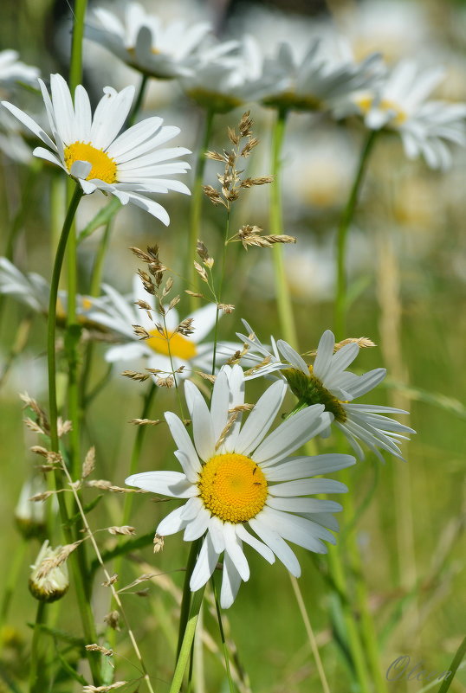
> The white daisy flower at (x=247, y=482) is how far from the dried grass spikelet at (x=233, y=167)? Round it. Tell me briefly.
7 centimetres or so.
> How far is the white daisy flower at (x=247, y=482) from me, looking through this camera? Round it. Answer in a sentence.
I'd say 24 centimetres.
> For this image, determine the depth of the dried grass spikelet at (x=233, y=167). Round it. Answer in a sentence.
The dried grass spikelet at (x=233, y=167) sits about 25 centimetres away.
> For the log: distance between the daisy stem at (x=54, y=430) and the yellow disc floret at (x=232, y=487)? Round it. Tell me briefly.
About 4 centimetres apart.
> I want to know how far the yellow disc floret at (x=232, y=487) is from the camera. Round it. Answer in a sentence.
The yellow disc floret at (x=232, y=487) sits about 24 centimetres away.
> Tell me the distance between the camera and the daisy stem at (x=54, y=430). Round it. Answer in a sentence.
The daisy stem at (x=54, y=430) sits about 26 centimetres away.
